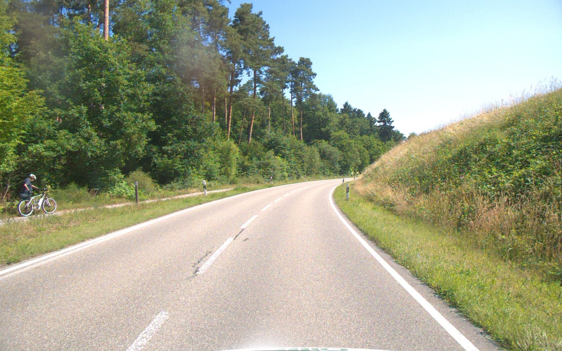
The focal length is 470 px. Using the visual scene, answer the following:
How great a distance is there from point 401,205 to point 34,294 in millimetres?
13708

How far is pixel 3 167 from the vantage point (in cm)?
2195

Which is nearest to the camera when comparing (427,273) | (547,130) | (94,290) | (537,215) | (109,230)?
(94,290)

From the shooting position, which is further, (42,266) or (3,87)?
(3,87)

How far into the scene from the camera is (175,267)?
295 inches

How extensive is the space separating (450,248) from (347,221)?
5788mm

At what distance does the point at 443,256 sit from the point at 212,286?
13.7ft

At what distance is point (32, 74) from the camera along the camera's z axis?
79.8ft

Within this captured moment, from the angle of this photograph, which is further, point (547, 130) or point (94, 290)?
point (547, 130)

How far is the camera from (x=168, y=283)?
6.33 meters

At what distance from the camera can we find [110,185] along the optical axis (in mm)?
31961

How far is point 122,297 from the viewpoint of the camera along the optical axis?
5.65 m

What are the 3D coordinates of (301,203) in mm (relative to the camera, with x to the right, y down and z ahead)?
(797, 1448, 23364)

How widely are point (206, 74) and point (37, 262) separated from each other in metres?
36.2

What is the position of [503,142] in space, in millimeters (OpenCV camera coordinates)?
(7085, -945, 15367)

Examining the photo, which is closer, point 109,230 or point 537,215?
point 537,215

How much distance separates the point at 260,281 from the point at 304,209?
41.2 feet

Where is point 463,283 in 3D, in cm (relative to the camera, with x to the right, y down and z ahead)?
(222, 133, 590)

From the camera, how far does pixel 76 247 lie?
9.16 m

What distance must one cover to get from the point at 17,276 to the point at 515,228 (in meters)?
8.64

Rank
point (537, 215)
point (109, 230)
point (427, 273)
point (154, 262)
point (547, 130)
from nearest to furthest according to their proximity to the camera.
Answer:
1. point (427, 273)
2. point (154, 262)
3. point (537, 215)
4. point (109, 230)
5. point (547, 130)

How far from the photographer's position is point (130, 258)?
8.08 metres

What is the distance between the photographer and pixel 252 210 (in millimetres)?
18477
